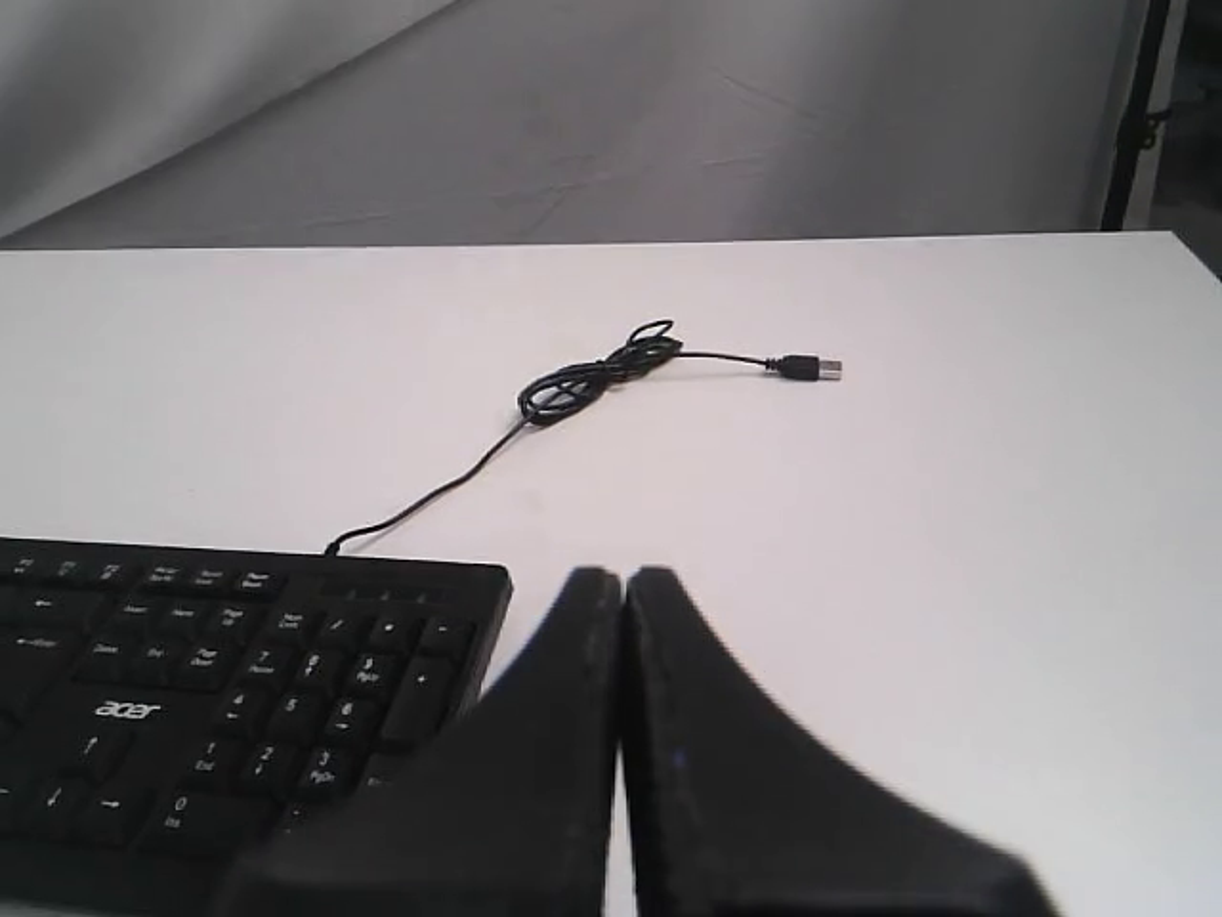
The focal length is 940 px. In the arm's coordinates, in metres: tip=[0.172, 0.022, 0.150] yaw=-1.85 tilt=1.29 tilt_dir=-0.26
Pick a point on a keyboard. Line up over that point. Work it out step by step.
Keyboard: pixel (212, 669)
Spot straight below the gripper: below the image
Error right in the image: about -0.148 m
Error up in the image: about 0.139 m
Image right, in the arm's axes = (cos(yaw), sin(yaw)) = (cos(-1.85), sin(-1.85)) = (-0.276, -0.961)
Image up, in the arm's axes = (-sin(yaw), cos(yaw)) = (0.961, -0.276)
Move = error right * image right + error up * image up = -0.148 * (-0.276, -0.961) + 0.139 * (0.961, -0.276) = (0.174, 0.104) m
Goal = tip + move = (0.172, 0.022) + (0.174, 0.104) = (0.346, 0.126) m
Length of the move = sqrt(0.174^2 + 0.104^2) = 0.203 m
Lined up before moving (within 0.02 m)? 0.203 >= 0.02, so no
